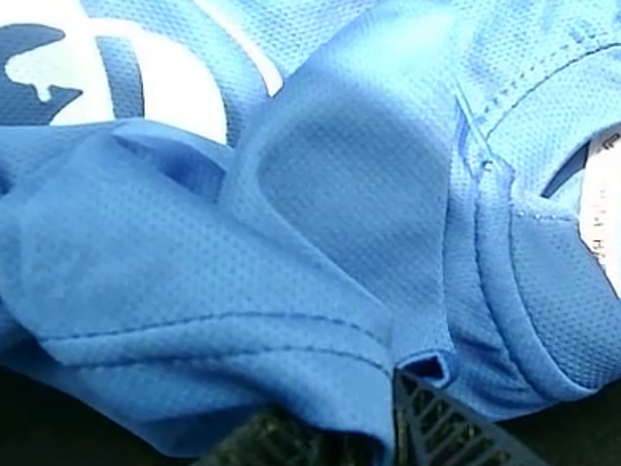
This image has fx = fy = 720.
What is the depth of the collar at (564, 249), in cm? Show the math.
Physical size ≈ 8.0 cm
Edge pixels: (552, 399), (582, 44)
Size in the image = √((582 − 552)² + (399 − 44)²) = 356 px
Depth = focal length × physical size / size in the image = 720 × 8.0 / 356 = 16.2 cm
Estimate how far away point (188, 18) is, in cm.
16.1
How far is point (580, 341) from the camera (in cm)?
15.6
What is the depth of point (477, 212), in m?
0.154
